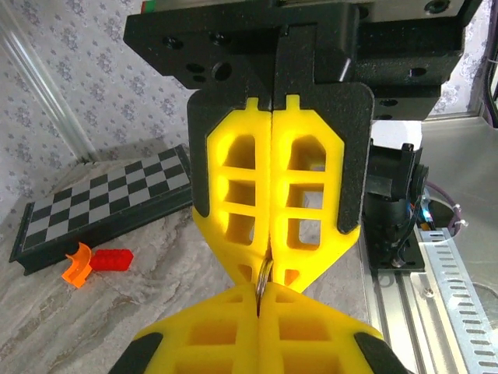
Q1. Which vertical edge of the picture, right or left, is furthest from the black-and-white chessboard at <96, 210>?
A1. right

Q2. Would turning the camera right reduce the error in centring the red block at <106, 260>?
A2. no

